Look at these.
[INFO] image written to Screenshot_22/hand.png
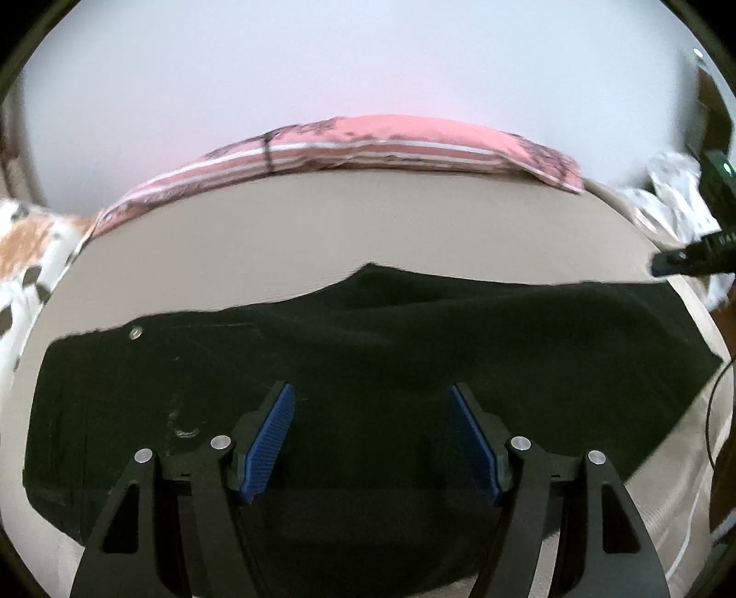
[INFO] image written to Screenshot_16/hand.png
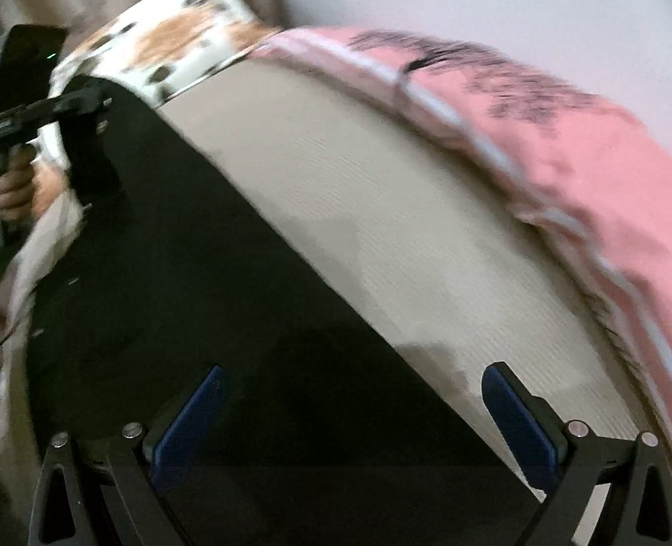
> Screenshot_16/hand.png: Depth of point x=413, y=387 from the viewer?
about 13.8 centimetres
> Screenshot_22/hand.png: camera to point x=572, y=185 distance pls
about 46.5 centimetres
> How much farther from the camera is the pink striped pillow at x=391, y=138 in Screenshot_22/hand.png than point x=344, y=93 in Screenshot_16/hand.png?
9.1 centimetres
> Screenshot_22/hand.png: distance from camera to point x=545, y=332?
about 15.0 centimetres
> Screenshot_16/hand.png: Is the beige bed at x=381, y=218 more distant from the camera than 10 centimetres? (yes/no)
yes
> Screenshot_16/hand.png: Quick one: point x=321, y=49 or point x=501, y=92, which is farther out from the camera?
point x=321, y=49
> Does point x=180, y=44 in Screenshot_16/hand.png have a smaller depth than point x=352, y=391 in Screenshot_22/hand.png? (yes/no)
no
